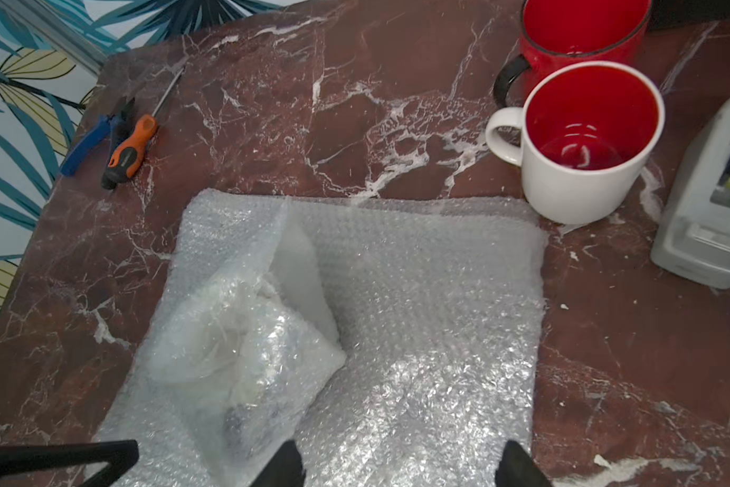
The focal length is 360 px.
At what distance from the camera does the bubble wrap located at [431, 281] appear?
31.9 cm.

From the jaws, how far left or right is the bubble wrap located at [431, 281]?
Right 2.9 cm.

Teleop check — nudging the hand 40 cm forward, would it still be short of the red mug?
No.

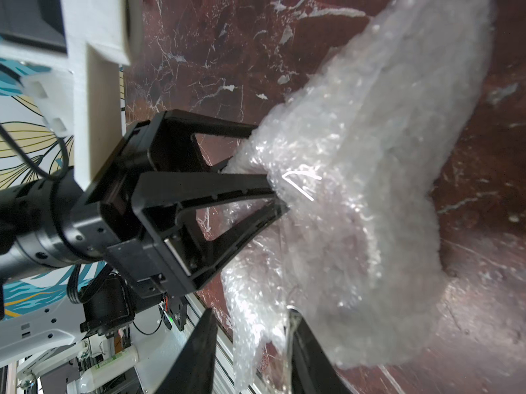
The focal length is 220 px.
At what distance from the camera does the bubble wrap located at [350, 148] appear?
7.9 cm.

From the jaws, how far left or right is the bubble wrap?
Right 3.5 cm.

